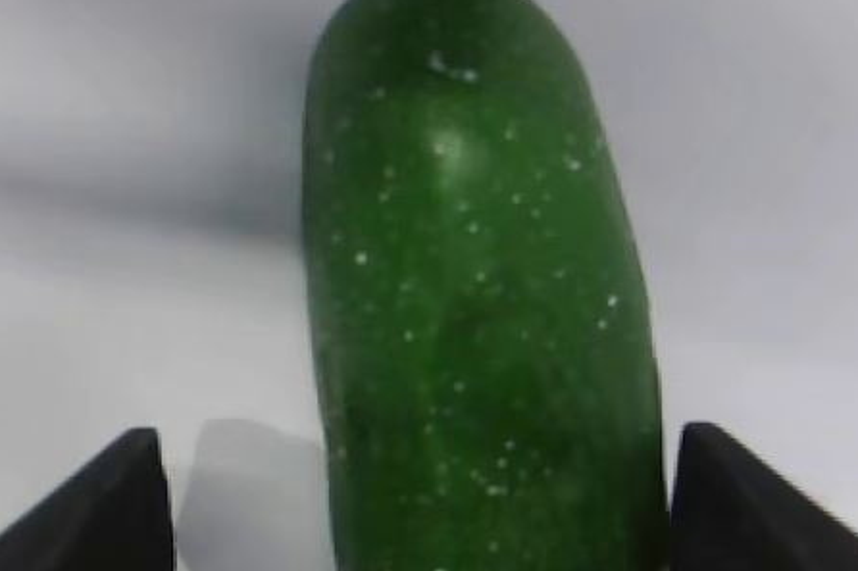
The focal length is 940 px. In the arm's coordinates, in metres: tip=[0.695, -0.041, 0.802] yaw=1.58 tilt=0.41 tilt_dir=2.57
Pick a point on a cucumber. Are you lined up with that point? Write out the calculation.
Cucumber: at (472, 308)
Going straight down, the gripper lands at: (418, 489)
Offset right in the picture ≈ 0.000 m
Offset up in the picture ≈ 0.025 m
Picture right, in the arm's axes = (cos(yaw), sin(yaw)) = (cos(1.58), sin(1.58)) = (-0.009, 1.000)
Picture up, in the arm's axes = (-sin(yaw), cos(yaw)) = (-1.000, -0.009)
Move = offset right × picture right + offset up × picture up = 0.000 × (-0.009, 1.000) + 0.025 × (-1.000, -0.009) = (-0.025, 0.000) m
Target = tip + move = (0.695, -0.041) + (-0.025, 0.000) = (0.670, -0.041) m
Length of the move = √((-0.025)² + 0.000²) = 0.025 m
Lined up (within 0.02 m)? 0.025 ≥ 0.02, so no
